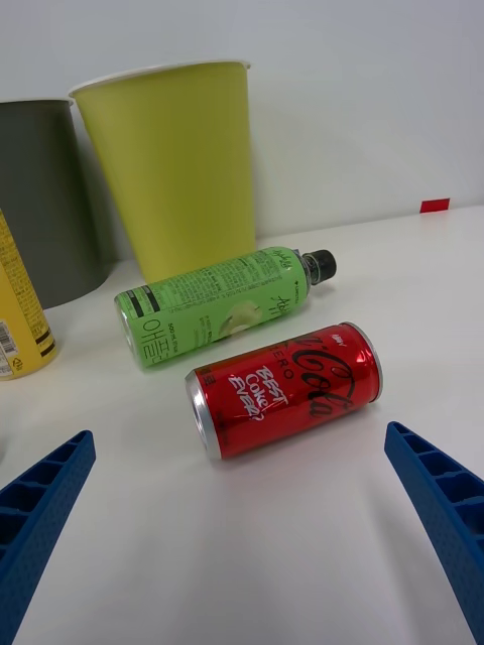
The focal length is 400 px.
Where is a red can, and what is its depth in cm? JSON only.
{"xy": [234, 406], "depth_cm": 20.4}
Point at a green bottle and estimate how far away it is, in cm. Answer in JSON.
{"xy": [155, 324], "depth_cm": 30.2}
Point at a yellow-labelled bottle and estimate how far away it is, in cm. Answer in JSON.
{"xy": [25, 339], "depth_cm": 34.1}
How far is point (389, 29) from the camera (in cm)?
51.3
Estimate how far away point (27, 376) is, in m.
0.352
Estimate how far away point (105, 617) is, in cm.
16.2
